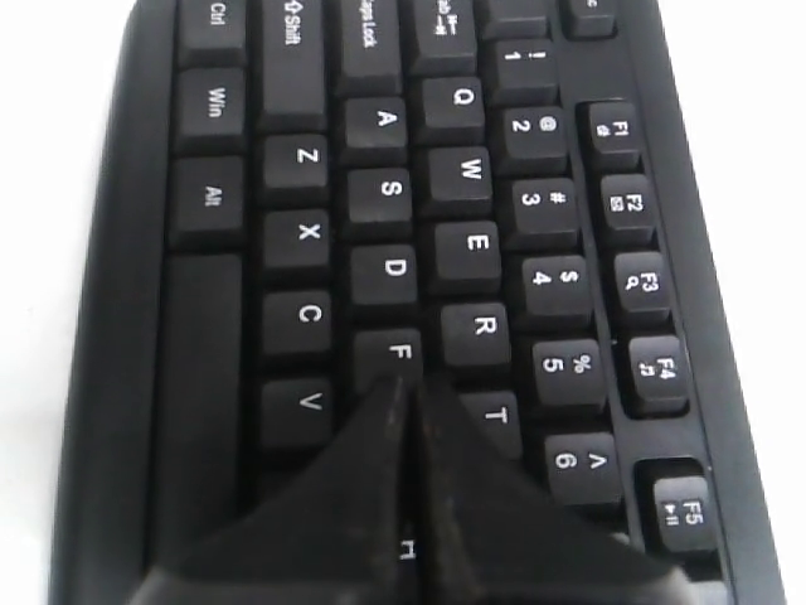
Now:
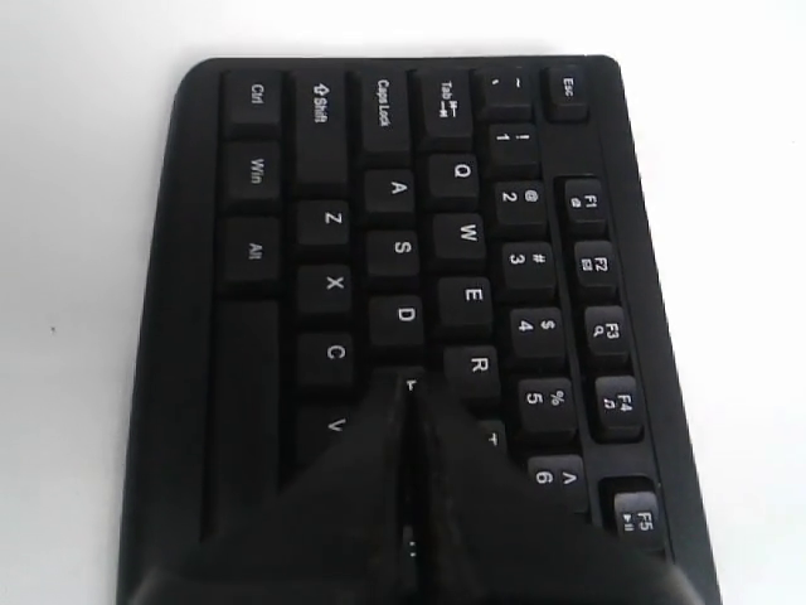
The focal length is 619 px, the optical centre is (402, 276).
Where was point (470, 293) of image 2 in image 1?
[473, 240]
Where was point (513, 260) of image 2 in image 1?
[526, 200]
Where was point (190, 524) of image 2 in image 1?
[136, 521]
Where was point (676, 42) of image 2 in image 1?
out of view
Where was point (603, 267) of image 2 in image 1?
[637, 206]
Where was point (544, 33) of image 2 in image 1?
out of view
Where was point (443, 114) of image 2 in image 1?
[441, 31]
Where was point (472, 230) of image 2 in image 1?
[476, 166]
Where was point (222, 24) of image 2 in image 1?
out of view
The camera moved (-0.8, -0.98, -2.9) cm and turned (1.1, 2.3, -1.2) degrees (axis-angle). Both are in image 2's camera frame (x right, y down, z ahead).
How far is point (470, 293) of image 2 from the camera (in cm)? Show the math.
Same point in image 1: (473, 240)
Lens distortion: small
Without the rotation = (473, 240) rotated by (-1.1, -2.3, 1.2) degrees = (448, 253)
Disparity in y = 253 - 293 = -40 px
Pixels from centre = 253 - 276 = -23 px
Depth = (focal length · move down - pixels from centre · move ahead) / disparity = (619 · (-0.98) - (-23) · (-2.9)) / (-40) = (-606.62 - 66.7) / (-40) = -673.32 / (-40) = 16.8 cm
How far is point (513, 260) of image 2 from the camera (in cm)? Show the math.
Same point in image 1: (526, 200)
Lens distortion: small
Without the rotation = (526, 200) rotated by (-1.1, -2.3, 1.2) degrees = (502, 215)
Disparity in y = 215 - 260 = -45 px
Pixels from centre = 215 - 276 = -61 px
Depth = (focal length · move down - pixels from centre · move ahead) / disparity = (619 · (-0.98) - (-61) · (-2.9)) / (-45) = (-606.62 - 176.9) / (-45) = -783.52 / (-45) = 17.4 cm
